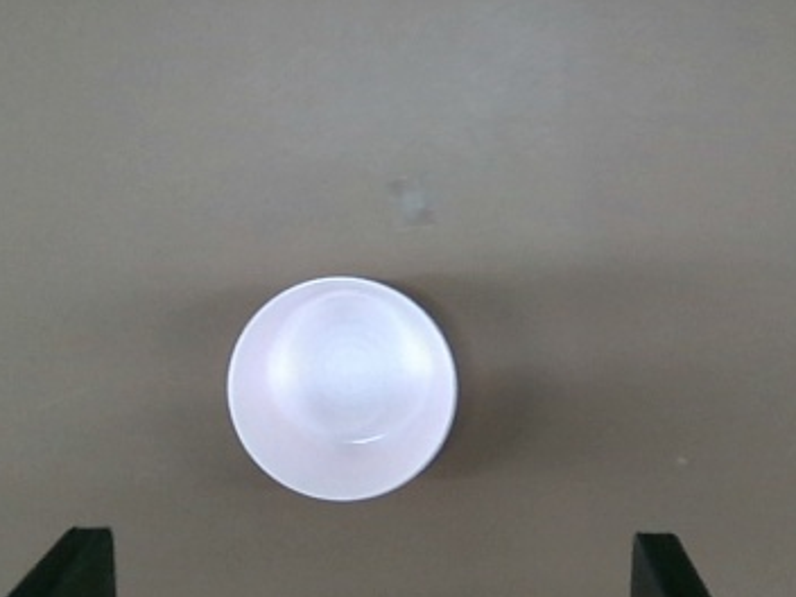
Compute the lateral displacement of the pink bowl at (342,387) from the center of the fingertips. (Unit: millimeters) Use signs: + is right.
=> -41
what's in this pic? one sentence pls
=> A round, whitish cup or small bowl seen from above on a plain grey-brown surface, with two dark gripper fingertips at the bottom edge.
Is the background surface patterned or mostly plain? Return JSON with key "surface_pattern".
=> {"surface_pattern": "mostly plain"}
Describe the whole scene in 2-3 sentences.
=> The camera looks down at a mostly bare grey-brown surface with a single pale, round, open container a little left of centre. Soft shadows fall around it, mainly to the right, and there is a small pale smudge on the surface above it. Two dark gripper tips poke in at the bottom left and bottom right.
